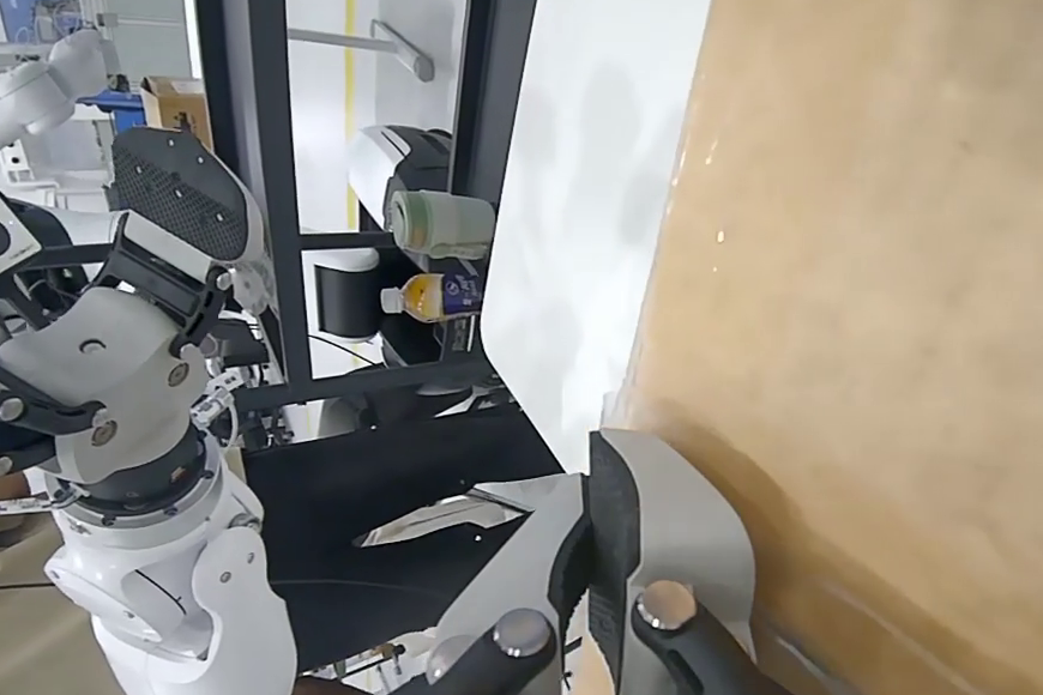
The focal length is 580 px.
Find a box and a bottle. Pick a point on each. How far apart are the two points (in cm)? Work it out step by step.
Box: at (175, 103), depth ~ 120.6 cm
Bottle: at (430, 222), depth ~ 86.8 cm
Difference in the image plane ~ 78.2 cm
Depth difference = 120.6 - 86.8 = 33.8 cm
Straight-line distance = sqrt(difference in the image plane**2 + depth difference**2) = sqrt(78.2**2 + 33.8**2) = 85.2 cm
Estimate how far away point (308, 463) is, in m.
0.79
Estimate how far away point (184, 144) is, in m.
0.21
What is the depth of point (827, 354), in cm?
9.0
